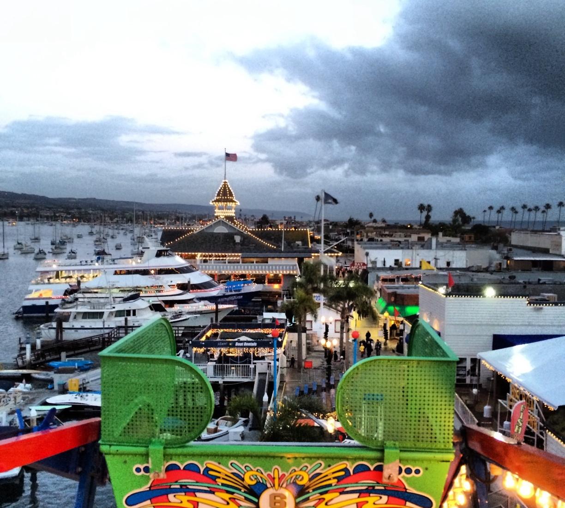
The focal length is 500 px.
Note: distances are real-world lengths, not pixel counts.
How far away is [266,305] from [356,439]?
42.3 meters

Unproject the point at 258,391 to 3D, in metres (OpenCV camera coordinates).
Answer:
(-1.02, 5.80, 21.12)

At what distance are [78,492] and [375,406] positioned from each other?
8.43 ft

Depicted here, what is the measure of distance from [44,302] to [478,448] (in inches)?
1827

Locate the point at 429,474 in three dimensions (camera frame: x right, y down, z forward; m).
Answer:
(1.18, 1.78, 4.04)

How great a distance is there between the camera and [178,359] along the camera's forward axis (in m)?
4.08

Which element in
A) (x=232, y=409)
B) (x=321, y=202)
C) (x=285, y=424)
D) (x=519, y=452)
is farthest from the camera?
(x=321, y=202)

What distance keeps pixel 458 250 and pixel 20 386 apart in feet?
125

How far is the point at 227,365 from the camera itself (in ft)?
77.9

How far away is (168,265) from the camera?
44125mm

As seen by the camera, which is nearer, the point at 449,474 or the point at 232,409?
the point at 449,474

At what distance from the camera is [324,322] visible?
28719 mm

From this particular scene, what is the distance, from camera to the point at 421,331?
17.1 feet

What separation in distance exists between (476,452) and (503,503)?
4843 millimetres

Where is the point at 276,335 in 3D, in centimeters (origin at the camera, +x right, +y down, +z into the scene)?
(-21, 295, 1827)

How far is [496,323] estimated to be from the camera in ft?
65.9

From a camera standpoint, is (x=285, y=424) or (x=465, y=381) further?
(x=465, y=381)

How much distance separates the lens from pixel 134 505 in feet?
13.7

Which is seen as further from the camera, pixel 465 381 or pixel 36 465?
pixel 465 381

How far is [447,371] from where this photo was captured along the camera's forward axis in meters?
3.99

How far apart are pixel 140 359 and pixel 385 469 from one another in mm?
2153

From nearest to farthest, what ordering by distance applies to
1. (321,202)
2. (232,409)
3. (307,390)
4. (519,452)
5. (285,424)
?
(519,452) < (285,424) < (232,409) < (307,390) < (321,202)

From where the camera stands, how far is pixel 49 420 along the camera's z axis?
420cm
